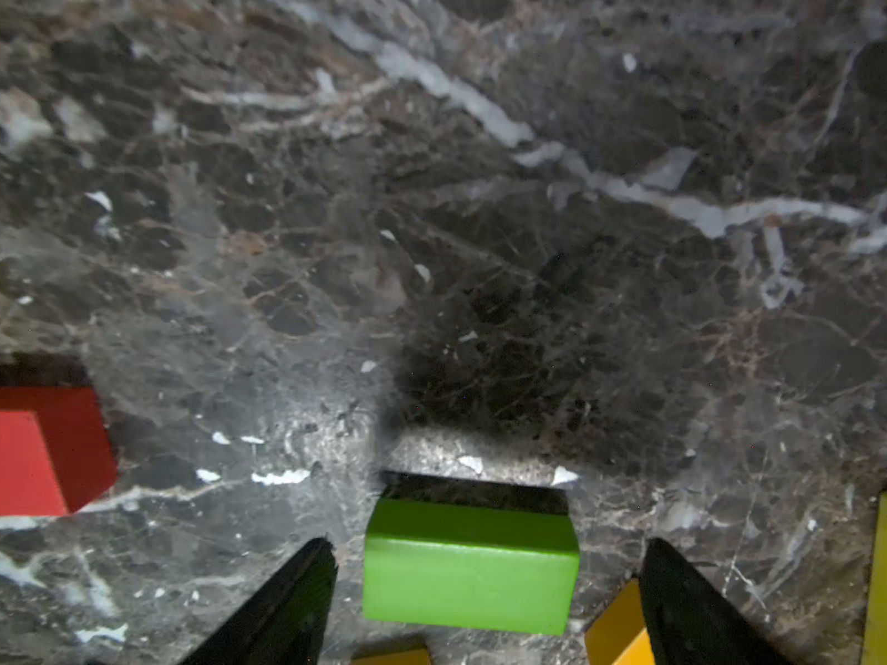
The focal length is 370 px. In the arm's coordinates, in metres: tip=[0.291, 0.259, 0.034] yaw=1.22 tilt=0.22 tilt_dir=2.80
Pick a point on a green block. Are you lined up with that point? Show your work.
Green block: at (470, 567)
Spot straight below the gripper: (486, 508)
Offset right in the image: about -0.004 m
Offset up in the image: about -0.012 m
Image right, in the arm's axes = (cos(yaw), sin(yaw)) = (cos(1.22), sin(1.22)) = (0.344, 0.939)
Image up, in the arm's axes = (-sin(yaw), cos(yaw)) = (-0.939, 0.344)
Move = offset right * image right + offset up * image up = -0.004 * (0.344, 0.939) + (-0.012) * (-0.939, 0.344) = (0.010, -0.008) m
New position = tip + move = (0.291, 0.259) + (0.010, -0.008) = (0.301, 0.251) m
Length of the move = sqrt(0.010^2 + (-0.008)^2) = 0.013 m
Lined up (within 0.02 m)? 0.013 < 0.02, so yes
